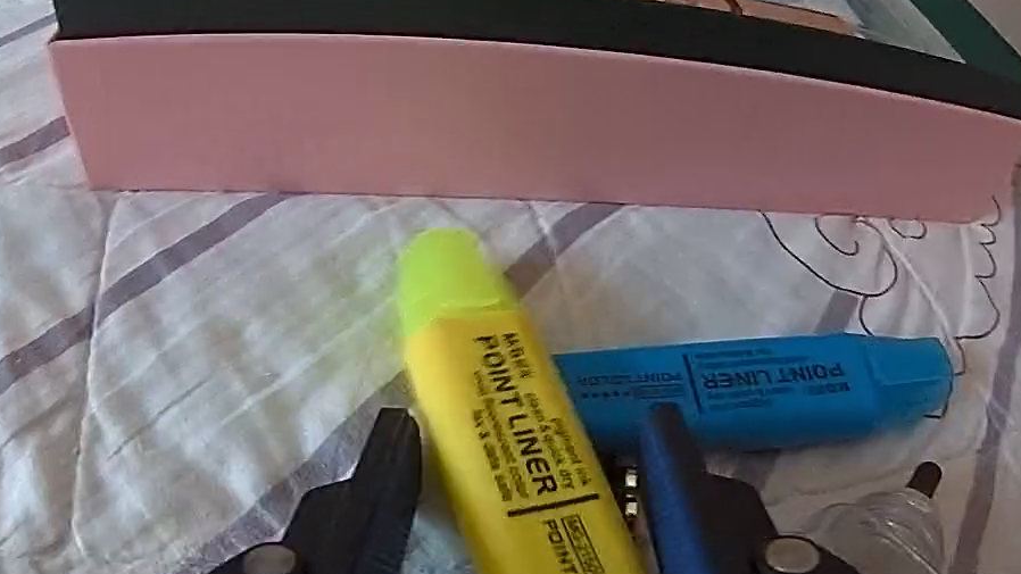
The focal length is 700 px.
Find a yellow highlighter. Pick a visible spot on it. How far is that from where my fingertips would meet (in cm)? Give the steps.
Where the fingertips would meet: pixel (520, 430), depth ~ 13.1 cm
Yellow highlighter: pixel (559, 570), depth ~ 9.7 cm
Forward = object depth - fingertip depth = 9.7 - 13.1 = -3.4 cm
Right of the fingertips ~ 0.6 cm
Down from the fingertips ~ 1.3 cm
Straight-line distance = sqrt(forward**2 + right**2 + down**2) = sqrt((-3.4)**2 + 0.6**2 + 1.3**2) = 3.7 cm
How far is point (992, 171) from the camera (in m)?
0.196
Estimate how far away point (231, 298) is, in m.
0.144
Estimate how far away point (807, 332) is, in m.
0.167
